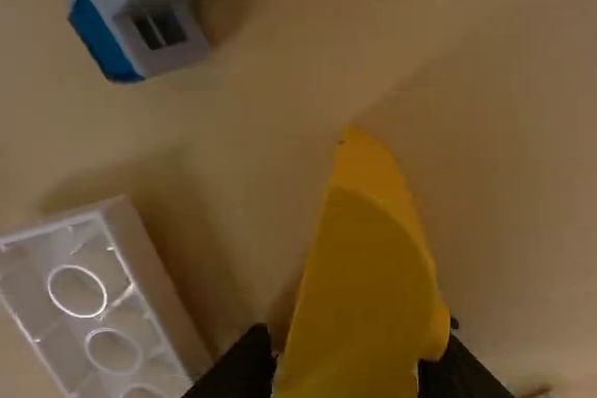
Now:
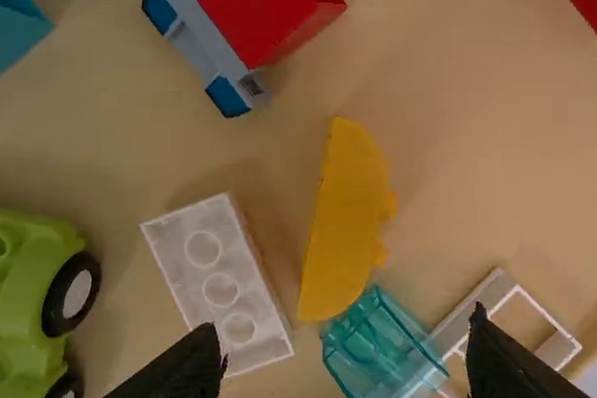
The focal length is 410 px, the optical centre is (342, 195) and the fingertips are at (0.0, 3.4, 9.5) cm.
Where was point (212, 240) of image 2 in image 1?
[93, 282]
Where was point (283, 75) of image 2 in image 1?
[236, 13]
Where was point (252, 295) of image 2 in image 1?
[157, 368]
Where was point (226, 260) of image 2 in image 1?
[117, 314]
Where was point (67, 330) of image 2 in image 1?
out of view
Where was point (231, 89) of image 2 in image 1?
[104, 26]
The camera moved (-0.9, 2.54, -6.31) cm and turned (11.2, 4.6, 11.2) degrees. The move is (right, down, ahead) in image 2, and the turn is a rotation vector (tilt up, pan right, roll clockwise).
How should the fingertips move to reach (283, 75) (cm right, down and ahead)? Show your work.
Same point in image 1: (236, 13)
Lens distortion: small
Without the rotation = (236, 13) rotated by (-11.2, -4.6, -11.2) degrees = (183, 124)
Shift in x = 183 − 283 = -100 px
Pixels from centre = 183 − 342 = -159 px
Depth = (focal length × move right − pixels from centre × move ahead) ÷ shift = (410 × (-0.9) − (-159) × (-6.31)) ÷ (-100) = (-369 − 1003.29) ÷ (-100) = -1372.29 ÷ (-100) = 13.7 cm
Right of the camera = (x − centre x) × depth ÷ focal length = (283 − 342) × 13.7 ÷ 410 = -2.0 cm
Down from the camera = (y − centre y) × depth ÷ focal length = (75 − 195) × 13.7 ÷ 410 = -4.0 cm
From the fingertips = (right, down, depth) − fingertips = (-2.0, -4.0, 13.7) − (0.0, 3.4, 9.5) = (-2.0, -7.4, 4.2) cm
Is that point where the fingertips would close? no
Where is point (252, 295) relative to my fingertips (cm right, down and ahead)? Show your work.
Same point in image 1: (157, 368)
Lens distortion: small
Without the rotation = (157, 368) rotated by (-11.2, -4.6, -11.2) degrees = (142, 526)
Shift in y = 526 − 295 = 231 px
Pixels from centre = 526 − 195 = 331 px
Depth = (focal length × move down − pixels from centre × move ahead) ÷ shift = (410 × 2.54 − 331 × (-6.31)) ÷ 231 = (1041.4 − (-2088.61)) ÷ 231 = 3130.01 ÷ 231 = 13.5 cm
Right of the camera = (x − centre x) × depth ÷ focal length = (252 − 342) × 13.5 ÷ 410 = -3.0 cm
Down from the camera = (y − centre y) × depth ÷ focal length = (295 − 195) × 13.5 ÷ 410 = 3.3 cm
From the fingertips = (right, down, depth) − fingertips = (-3.0, 3.3, 13.5) − (0.0, 3.4, 9.5) = (-3.0, -0.1, 4.0) cm
Is that point where the fingertips would close? no
